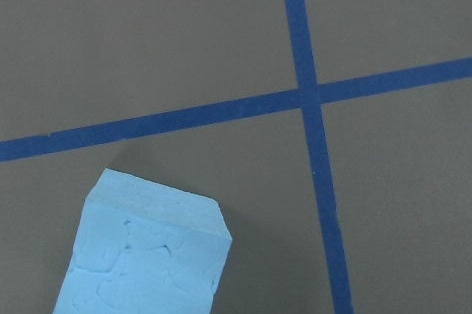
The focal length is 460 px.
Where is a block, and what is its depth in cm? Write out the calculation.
Position in the image: (153, 242)
Opposite edges: (73, 248), (215, 290)
Span in the image = √((215 − 73)² + (290 − 248)²) = 148 px
Actual span ≈ 5.6 cm
Distance = focal length × actual span / span in the image = 460 × 5.6 / 148 = 17.4 cm
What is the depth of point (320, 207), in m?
0.24
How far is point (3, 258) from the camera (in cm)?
23.1
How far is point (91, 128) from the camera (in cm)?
23.0
